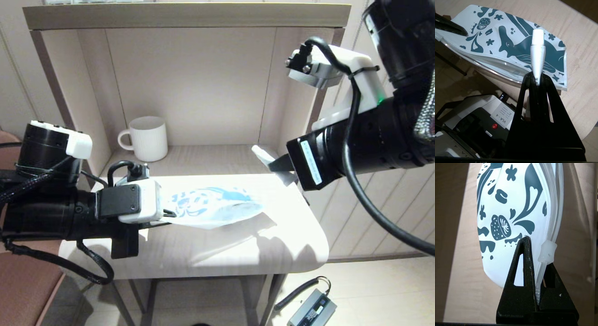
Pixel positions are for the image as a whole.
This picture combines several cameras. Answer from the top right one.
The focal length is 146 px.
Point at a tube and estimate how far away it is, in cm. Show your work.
Position in the image: (538, 50)
Opposite edges: (538, 28), (538, 85)
Size in pixels = 85 − 28 = 57 px
Real size ≈ 4.5 cm
Depth = focal length × real size ÷ size in pixels = 146 × 4.5 ÷ 57 = 11.5 cm
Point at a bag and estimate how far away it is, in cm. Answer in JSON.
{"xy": [505, 43], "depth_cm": 22.2}
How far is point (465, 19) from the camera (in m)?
0.246
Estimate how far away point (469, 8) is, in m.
0.258
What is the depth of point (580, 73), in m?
0.272
